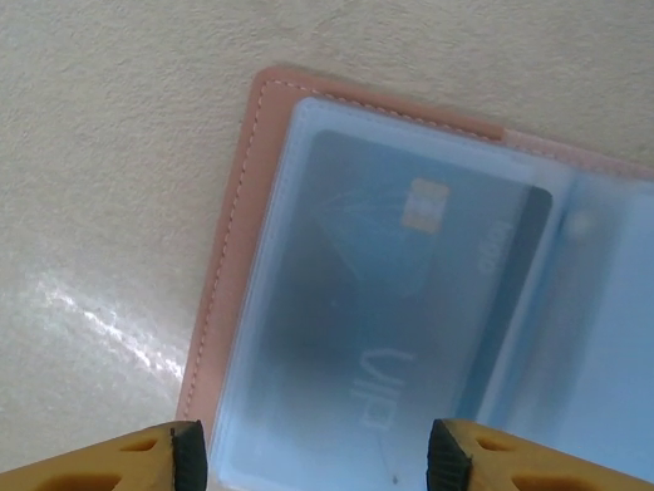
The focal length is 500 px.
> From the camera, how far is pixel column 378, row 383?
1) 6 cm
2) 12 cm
2) 12 cm
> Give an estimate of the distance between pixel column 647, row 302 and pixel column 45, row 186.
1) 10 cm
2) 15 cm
2) 15 cm
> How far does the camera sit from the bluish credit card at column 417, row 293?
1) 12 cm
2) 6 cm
1) 12 cm
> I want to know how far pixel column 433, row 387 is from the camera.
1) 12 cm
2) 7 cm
1) 12 cm
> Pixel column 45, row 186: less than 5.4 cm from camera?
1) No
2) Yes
1) No
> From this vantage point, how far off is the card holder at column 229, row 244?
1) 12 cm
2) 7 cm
1) 12 cm
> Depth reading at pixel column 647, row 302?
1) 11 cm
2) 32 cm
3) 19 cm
1) 11 cm
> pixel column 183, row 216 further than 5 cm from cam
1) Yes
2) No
1) Yes
